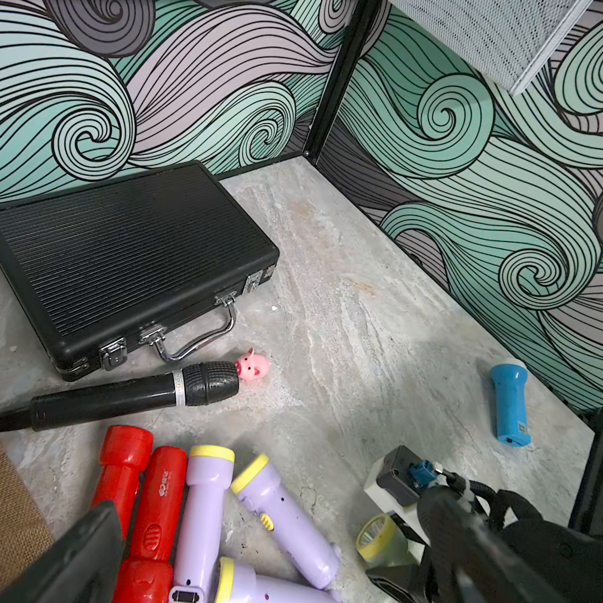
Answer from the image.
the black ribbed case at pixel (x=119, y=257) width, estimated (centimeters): 20.4
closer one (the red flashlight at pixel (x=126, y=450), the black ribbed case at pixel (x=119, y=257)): red flashlight
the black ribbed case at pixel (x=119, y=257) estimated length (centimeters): 28.8
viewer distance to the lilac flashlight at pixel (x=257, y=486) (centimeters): 33.6
